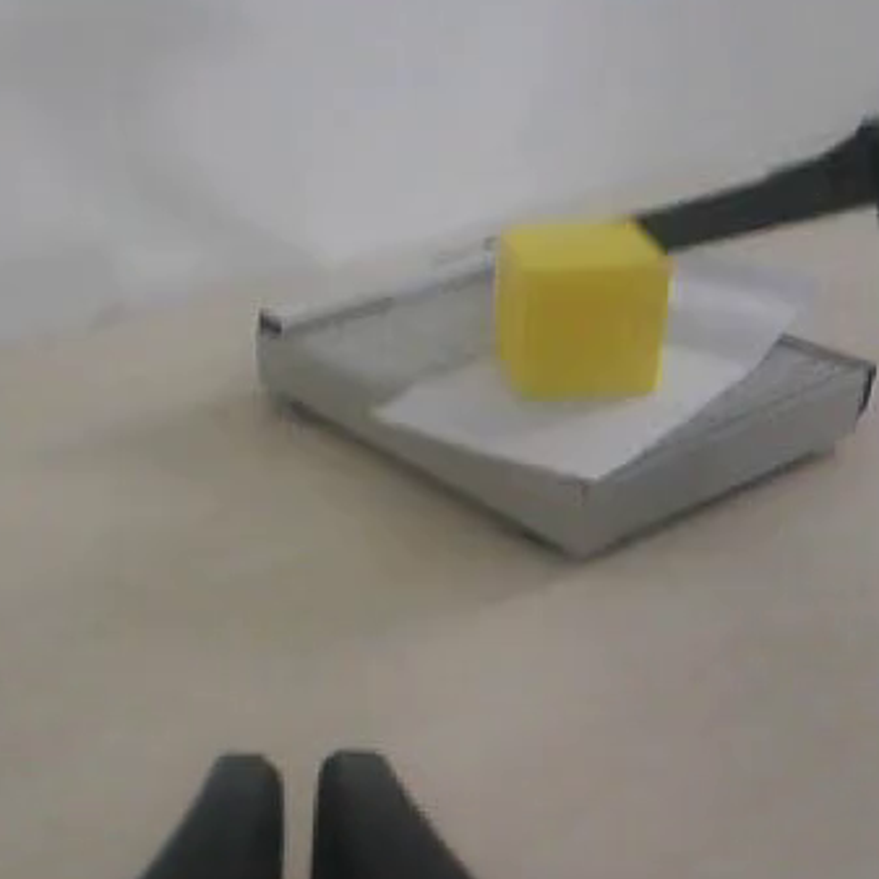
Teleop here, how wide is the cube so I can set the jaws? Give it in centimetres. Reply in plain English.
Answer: Maybe 7.0 cm.
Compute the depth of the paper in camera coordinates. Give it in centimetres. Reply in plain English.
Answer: 59.1 cm from the camera.
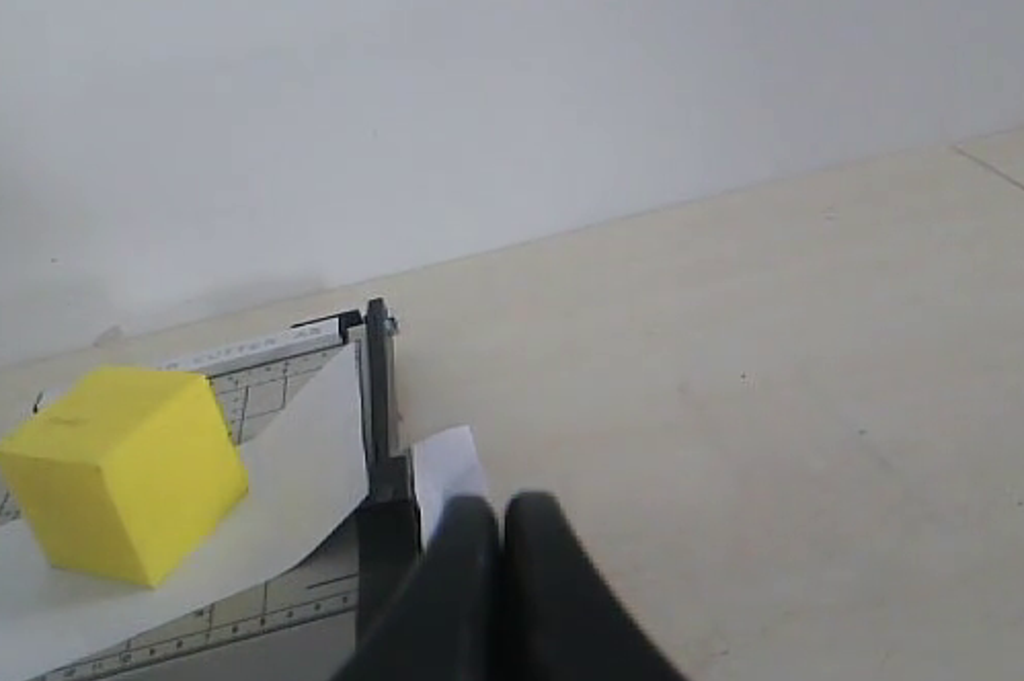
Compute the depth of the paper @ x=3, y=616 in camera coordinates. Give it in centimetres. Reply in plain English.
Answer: 40.5 cm from the camera.
